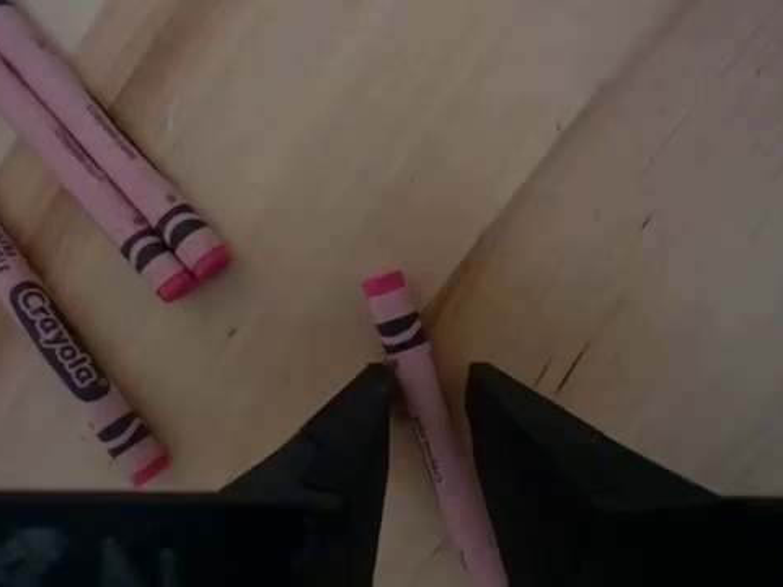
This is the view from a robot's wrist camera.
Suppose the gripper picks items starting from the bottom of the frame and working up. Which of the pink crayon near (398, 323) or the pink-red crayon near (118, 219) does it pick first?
the pink crayon
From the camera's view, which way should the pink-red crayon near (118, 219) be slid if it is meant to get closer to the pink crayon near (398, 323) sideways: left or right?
right
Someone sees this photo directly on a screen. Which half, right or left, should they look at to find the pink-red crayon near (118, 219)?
left
